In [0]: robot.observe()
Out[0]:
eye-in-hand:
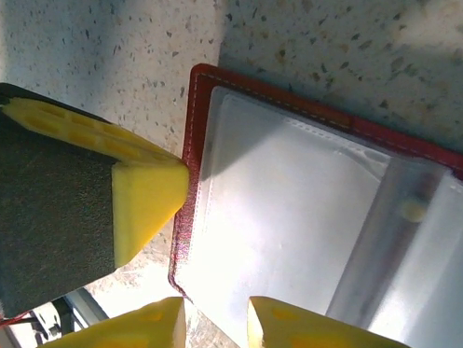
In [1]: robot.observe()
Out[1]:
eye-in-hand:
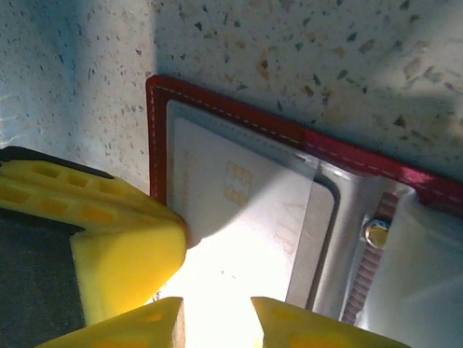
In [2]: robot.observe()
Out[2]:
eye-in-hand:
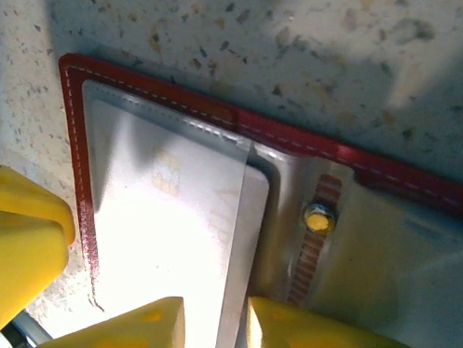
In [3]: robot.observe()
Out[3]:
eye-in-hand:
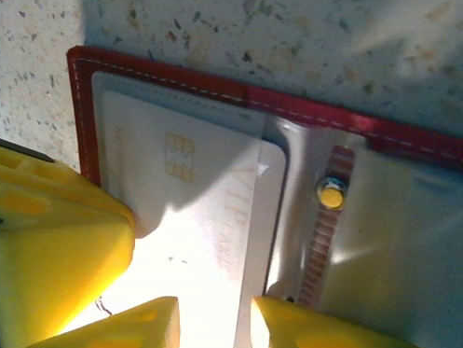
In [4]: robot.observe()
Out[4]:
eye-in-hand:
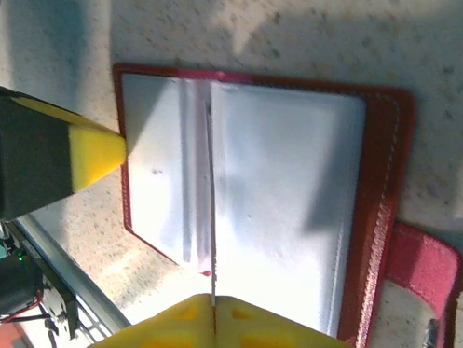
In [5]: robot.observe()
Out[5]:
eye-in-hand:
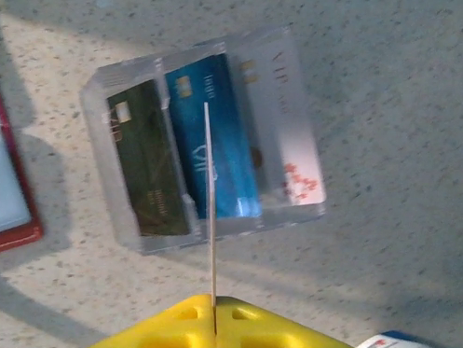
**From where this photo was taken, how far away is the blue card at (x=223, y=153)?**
19.3 cm

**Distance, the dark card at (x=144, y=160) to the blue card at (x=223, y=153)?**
4.5 cm

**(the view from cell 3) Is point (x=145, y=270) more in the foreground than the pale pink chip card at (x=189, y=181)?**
no

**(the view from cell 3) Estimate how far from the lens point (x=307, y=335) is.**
7.0 cm

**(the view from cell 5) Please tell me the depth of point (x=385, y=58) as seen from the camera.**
26.4 cm

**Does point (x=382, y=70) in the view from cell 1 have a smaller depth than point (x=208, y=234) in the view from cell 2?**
yes

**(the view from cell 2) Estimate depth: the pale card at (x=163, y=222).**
9.9 cm

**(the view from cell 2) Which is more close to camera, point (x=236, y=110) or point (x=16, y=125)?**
point (x=236, y=110)

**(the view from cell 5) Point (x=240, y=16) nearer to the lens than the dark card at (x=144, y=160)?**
no

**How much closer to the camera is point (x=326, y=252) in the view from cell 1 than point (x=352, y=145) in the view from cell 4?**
3.3 cm

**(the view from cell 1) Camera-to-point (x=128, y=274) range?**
10.1 cm

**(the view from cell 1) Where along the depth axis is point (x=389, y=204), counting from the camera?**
7.4 cm

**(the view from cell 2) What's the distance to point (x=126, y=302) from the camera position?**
13.5 cm

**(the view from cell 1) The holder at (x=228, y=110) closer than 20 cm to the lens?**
yes

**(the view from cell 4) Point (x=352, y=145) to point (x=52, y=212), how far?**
32.0 cm

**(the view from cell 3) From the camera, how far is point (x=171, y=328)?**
7.7 cm

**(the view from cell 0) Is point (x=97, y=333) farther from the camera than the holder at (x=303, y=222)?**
no

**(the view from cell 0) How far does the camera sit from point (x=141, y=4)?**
14.4 cm

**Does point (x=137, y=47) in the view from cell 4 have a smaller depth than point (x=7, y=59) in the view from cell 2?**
no

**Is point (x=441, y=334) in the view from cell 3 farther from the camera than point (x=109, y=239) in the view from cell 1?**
no

